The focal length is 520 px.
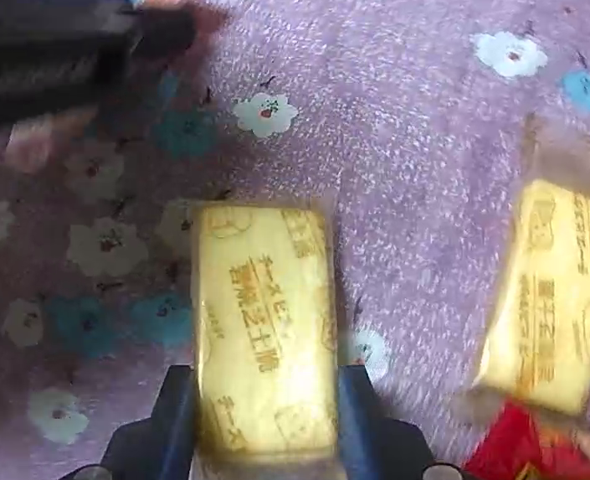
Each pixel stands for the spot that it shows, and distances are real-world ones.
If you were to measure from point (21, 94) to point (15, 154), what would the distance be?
0.107 metres

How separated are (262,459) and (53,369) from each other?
7.8 centimetres

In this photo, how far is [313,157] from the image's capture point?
16.1 centimetres

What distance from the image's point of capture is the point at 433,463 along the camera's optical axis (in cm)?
8.4

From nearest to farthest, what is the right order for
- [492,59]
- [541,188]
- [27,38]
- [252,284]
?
1. [27,38]
2. [252,284]
3. [541,188]
4. [492,59]

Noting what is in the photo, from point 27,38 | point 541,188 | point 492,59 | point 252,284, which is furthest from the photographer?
point 492,59

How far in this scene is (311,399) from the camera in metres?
0.112

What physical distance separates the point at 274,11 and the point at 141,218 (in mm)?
94

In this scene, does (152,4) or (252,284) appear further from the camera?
(152,4)

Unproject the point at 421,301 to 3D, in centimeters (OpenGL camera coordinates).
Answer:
(3.6, -1.7, -14.4)

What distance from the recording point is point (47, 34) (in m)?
0.085

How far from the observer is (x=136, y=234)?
157mm

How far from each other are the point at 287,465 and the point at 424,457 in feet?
0.113

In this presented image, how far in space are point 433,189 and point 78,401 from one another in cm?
12.6

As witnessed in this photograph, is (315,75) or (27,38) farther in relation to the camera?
(315,75)

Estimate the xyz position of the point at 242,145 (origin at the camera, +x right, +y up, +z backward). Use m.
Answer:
(-0.017, 0.031, -0.165)

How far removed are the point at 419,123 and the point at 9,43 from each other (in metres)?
0.126

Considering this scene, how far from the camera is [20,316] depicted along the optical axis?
151mm

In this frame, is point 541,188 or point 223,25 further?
point 223,25

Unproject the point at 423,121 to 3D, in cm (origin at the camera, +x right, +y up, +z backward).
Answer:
(4.2, 3.8, -16.2)

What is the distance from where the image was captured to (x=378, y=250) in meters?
0.150

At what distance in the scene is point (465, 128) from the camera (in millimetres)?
160

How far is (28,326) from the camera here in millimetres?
150
